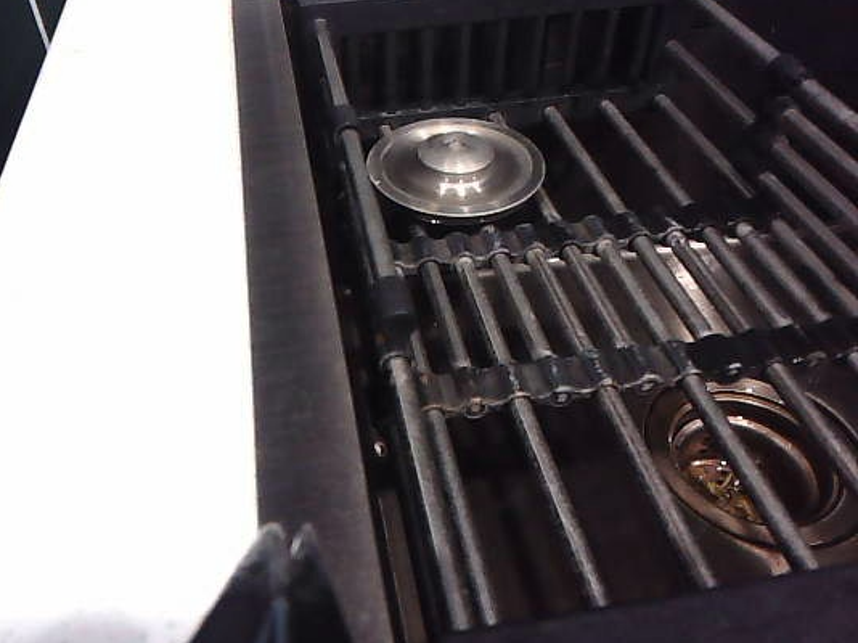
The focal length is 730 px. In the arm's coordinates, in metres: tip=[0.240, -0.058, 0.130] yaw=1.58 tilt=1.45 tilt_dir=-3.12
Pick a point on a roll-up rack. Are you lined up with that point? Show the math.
Roll-up rack: pixel (585, 360)
Where the gripper would land, going straight down: below the picture
Error right in the picture ≈ 0.084 m
Error up in the picture ≈ 0.147 m
Picture right, in the arm's axes = (cos(yaw), sin(yaw)) = (cos(1.58), sin(1.58)) = (-0.009, 1.000)
Picture up, in the arm's axes = (-sin(yaw), cos(yaw)) = (-1.000, -0.009)
Move = error right × picture right + error up × picture up = 0.084 × (-0.009, 1.000) + 0.147 × (-1.000, -0.009) = (-0.148, 0.083) m
Goal = tip + move = (0.240, -0.058) + (-0.148, 0.083) = (0.092, 0.025) m
Length of the move = √((-0.148)² + 0.083²) = 0.170 m
Lined up (within 0.02 m)? 0.170 ≥ 0.02, so no
